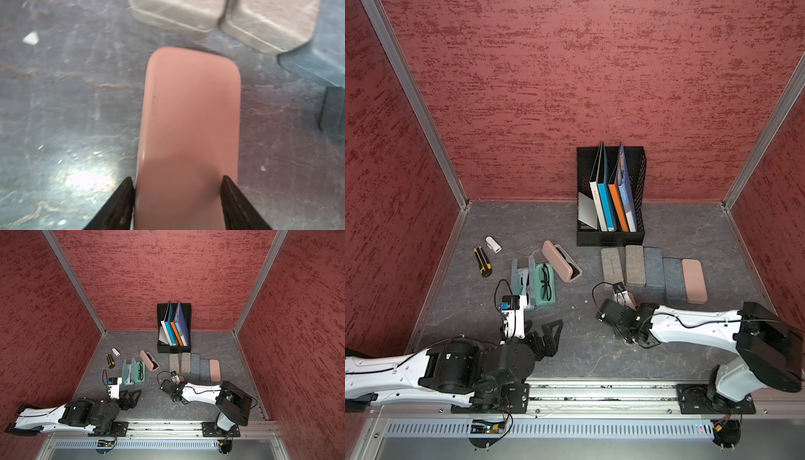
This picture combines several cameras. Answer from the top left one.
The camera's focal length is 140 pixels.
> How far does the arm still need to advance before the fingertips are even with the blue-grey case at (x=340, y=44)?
6.4 cm
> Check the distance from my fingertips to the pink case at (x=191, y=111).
4.7 cm
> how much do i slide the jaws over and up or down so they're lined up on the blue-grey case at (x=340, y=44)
Right: 13.3 cm, up: 7.6 cm
